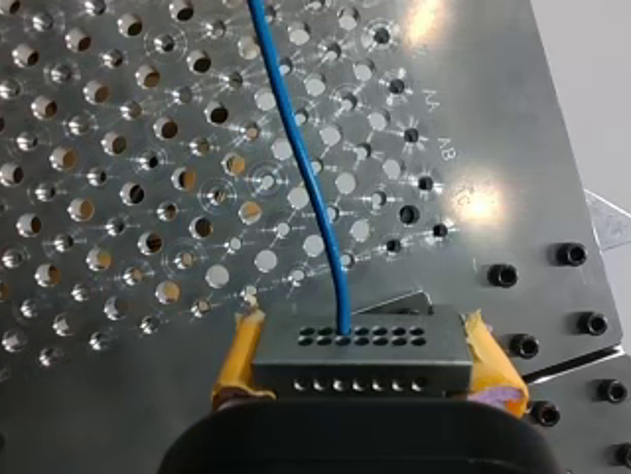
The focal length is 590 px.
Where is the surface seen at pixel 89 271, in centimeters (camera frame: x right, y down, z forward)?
(-8.6, 1.3, 23.3)

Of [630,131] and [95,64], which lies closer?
[95,64]

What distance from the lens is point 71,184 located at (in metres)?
0.232

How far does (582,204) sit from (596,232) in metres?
0.023

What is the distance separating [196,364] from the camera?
0.772 feet

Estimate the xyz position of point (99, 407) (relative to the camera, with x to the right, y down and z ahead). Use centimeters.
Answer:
(-8.4, 6.6, 23.5)

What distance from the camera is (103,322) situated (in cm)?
23.4

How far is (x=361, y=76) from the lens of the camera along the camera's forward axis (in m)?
0.235

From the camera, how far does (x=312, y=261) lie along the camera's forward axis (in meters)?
0.235

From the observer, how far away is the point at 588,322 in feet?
0.772

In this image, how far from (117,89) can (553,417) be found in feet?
0.709

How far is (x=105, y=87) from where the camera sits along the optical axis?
0.233 m

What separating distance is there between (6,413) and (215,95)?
146 millimetres

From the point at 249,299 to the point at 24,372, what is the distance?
0.293 ft

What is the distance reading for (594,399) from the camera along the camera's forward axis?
0.241 meters

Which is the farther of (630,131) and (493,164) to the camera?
(630,131)

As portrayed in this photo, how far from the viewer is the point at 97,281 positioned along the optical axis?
0.765ft

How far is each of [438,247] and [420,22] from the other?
8.9 centimetres

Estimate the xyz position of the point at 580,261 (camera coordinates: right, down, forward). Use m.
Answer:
(0.107, 0.010, 0.235)

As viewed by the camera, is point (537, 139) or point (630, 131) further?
point (630, 131)

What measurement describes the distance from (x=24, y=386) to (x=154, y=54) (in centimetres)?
13.6
